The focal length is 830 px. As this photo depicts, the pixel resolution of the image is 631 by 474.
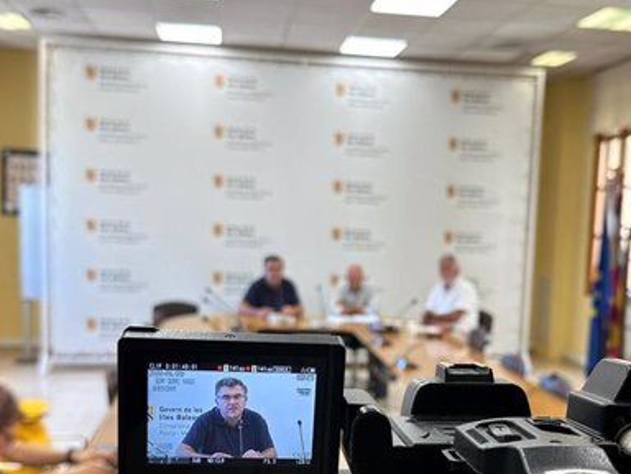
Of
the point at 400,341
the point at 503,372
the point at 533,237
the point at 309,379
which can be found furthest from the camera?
the point at 533,237

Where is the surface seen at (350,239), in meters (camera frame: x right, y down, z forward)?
(0.34, 0.03, 7.97)

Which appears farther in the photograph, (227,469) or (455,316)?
(455,316)

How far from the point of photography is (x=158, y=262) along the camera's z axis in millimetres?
7784

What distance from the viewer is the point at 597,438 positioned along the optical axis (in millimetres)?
588

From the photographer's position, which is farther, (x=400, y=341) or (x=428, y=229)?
(x=428, y=229)

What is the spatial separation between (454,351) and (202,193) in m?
3.28

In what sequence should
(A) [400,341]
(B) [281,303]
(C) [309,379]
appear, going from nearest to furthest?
(C) [309,379] → (A) [400,341] → (B) [281,303]

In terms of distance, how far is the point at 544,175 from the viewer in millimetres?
9165

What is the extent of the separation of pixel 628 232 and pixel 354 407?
21.8 ft

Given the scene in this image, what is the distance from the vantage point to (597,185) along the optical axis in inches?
343

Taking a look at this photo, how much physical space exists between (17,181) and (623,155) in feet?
20.1

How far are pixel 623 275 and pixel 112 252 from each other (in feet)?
14.9

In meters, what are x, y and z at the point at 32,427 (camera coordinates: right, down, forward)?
(-1.18, 0.79, 3.44)

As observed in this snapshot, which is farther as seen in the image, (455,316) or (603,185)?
(603,185)

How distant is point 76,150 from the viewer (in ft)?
25.0

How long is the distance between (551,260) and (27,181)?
565 cm

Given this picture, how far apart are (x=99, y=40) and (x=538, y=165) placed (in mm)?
4292

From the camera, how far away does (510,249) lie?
823 centimetres

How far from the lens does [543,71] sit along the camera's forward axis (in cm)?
817

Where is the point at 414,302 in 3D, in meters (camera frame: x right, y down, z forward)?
(0.98, 0.64, 8.06)

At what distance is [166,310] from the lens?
6.39 metres

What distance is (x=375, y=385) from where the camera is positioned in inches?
222
